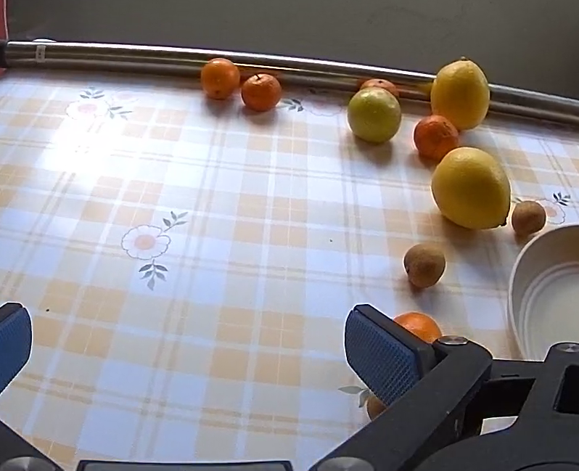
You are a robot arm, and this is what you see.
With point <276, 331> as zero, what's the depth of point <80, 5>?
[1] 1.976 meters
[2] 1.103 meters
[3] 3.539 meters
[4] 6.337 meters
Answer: 2
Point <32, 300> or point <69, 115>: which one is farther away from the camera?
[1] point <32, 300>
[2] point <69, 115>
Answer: 2
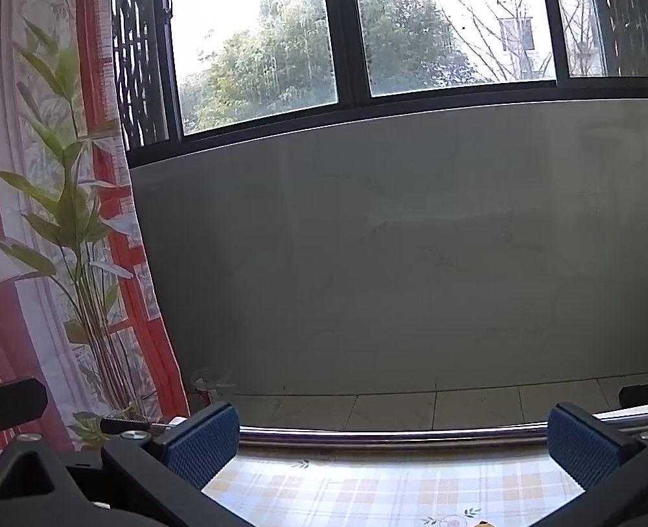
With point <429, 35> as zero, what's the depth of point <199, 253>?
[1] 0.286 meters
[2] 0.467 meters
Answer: 1
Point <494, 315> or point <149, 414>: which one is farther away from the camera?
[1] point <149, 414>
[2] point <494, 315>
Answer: 2
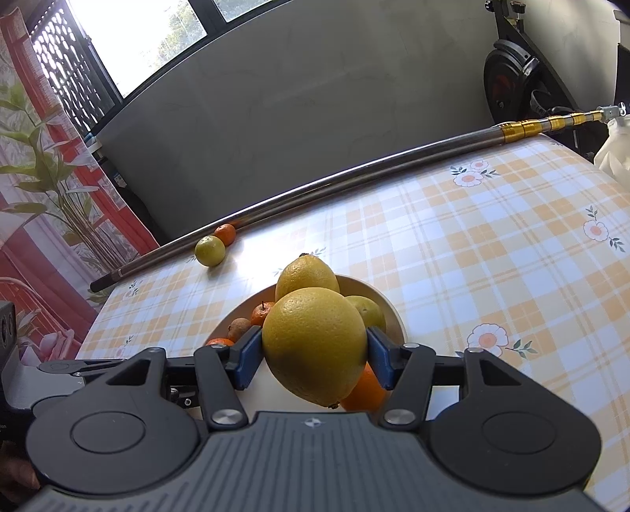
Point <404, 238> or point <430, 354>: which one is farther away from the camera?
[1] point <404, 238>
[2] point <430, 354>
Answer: 1
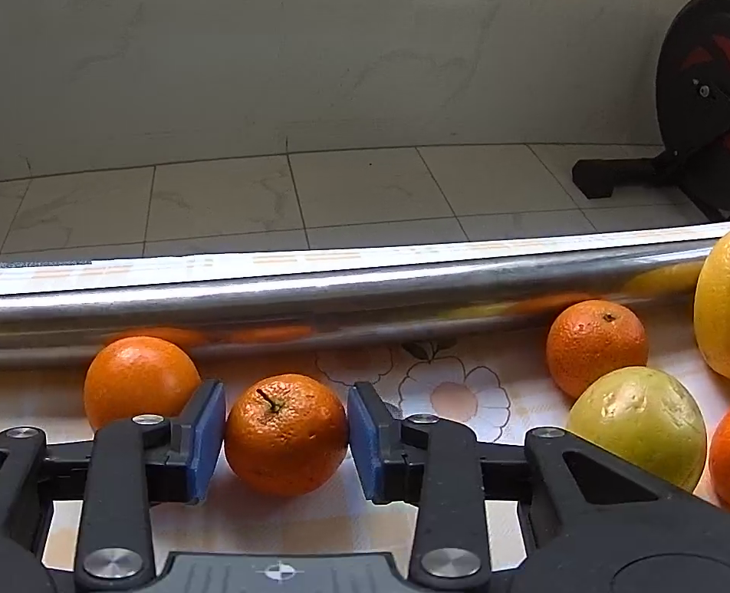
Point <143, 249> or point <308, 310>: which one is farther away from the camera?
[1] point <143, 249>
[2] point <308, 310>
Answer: 1
